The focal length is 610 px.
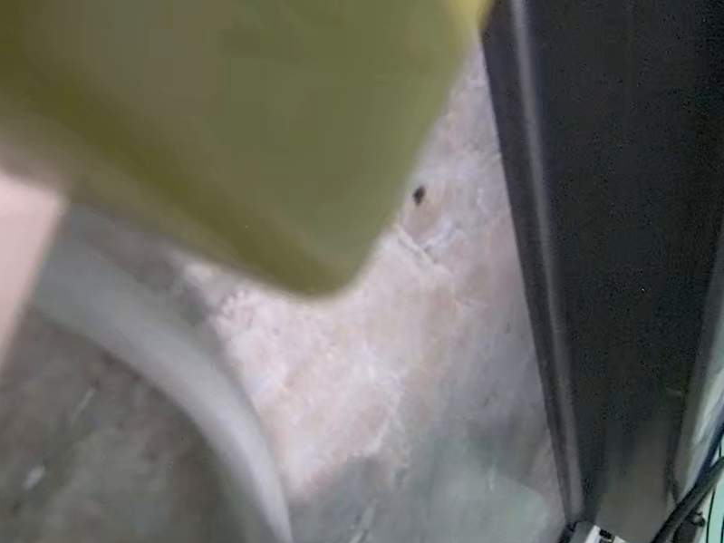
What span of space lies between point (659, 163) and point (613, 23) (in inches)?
1.23

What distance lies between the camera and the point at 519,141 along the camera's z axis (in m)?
0.123

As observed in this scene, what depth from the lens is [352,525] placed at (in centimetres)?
12.2

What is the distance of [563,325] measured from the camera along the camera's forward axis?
17.8 cm

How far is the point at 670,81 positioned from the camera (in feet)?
0.355

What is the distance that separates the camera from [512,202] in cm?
13.4

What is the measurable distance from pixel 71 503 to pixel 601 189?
113mm

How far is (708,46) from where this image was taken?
0.101 m

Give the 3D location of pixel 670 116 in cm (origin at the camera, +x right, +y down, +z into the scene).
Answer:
(5.1, -2.5, 11.4)

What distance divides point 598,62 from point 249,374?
76mm

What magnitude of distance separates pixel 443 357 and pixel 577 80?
2.14 inches

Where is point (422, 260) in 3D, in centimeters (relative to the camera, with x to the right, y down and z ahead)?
(1.0, -0.1, 11.0)

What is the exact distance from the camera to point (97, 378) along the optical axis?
6.2cm

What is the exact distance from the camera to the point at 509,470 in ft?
0.655

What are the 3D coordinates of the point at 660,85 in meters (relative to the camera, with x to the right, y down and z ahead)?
(0.048, -0.028, 0.110)

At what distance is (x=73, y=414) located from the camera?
6.0 centimetres
